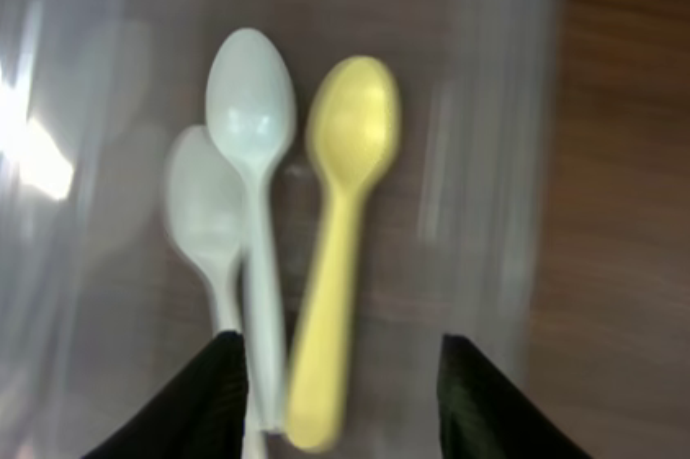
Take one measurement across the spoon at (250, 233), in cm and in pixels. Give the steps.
Physical size ≈ 13.7 cm
Opposite edges: (250, 30), (250, 355)
Size in the image = 355 - 30 = 325 px
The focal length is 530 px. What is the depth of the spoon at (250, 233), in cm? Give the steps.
Distance from the camera = focal length · physical size / size in the image = 530 · 13.7 / 325 = 22.3 cm
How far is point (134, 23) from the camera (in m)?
0.24
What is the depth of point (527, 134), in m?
0.23
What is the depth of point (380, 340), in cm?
22.6
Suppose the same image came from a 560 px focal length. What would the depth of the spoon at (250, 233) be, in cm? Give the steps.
Distance from the camera = focal length · physical size / size in the image = 560 · 13.7 / 325 = 23.6 cm
